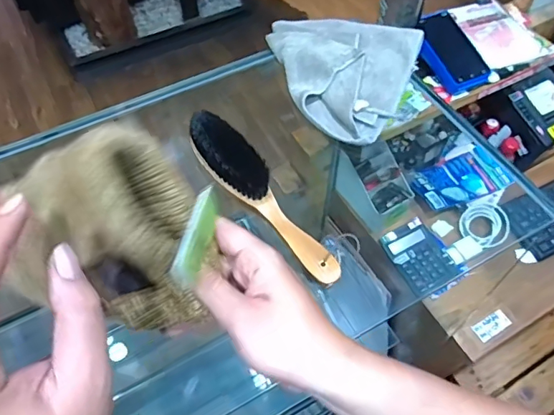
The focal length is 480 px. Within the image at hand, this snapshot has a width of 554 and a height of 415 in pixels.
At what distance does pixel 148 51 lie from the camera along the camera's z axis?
2650 millimetres

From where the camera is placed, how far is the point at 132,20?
259.1 cm

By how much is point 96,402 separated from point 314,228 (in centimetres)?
93.0

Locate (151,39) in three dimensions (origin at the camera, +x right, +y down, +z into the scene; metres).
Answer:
(-0.695, -0.934, 2.683)

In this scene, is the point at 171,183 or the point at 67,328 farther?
the point at 171,183

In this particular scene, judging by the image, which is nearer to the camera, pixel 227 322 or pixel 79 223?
pixel 79 223

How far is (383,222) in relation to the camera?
3.129 feet

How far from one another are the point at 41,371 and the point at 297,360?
0.167m

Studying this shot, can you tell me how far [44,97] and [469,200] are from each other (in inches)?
87.81

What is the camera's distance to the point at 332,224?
44.02 inches

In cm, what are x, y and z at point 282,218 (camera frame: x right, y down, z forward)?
(0.6, 1.2, 49.4)

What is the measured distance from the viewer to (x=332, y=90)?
1.952ft

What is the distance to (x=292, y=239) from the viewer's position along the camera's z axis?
481 mm

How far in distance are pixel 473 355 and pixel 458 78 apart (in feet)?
1.628

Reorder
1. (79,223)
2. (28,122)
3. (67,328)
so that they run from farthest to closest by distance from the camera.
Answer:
(28,122)
(79,223)
(67,328)

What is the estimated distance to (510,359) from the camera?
109.7 cm

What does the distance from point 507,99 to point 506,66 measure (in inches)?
4.68

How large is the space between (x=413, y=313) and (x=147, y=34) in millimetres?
2214

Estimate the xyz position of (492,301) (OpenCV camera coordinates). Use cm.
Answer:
(41.7, 18.1, 90.4)

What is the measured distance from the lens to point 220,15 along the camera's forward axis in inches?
109.05

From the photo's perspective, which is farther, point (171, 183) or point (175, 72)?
point (175, 72)

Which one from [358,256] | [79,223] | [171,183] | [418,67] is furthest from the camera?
[358,256]

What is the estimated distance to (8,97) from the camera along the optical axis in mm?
2428
